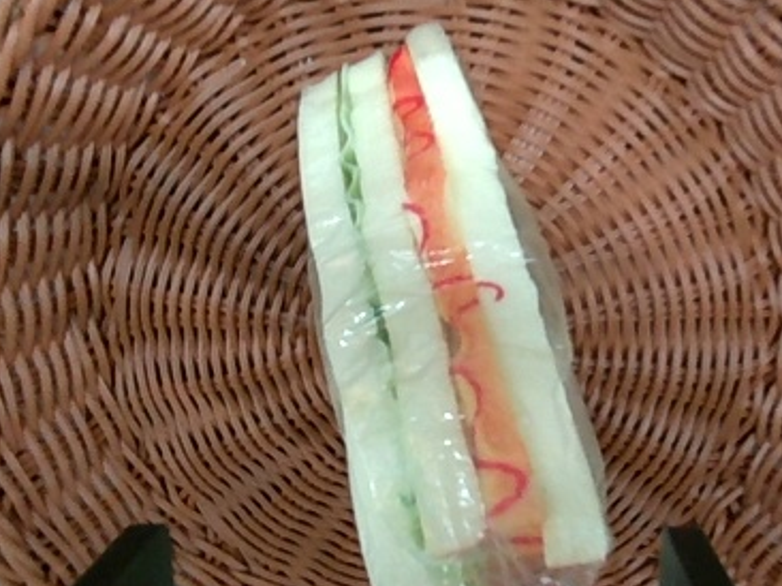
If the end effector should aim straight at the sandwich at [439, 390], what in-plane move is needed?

3 mm to the right, 29 mm up

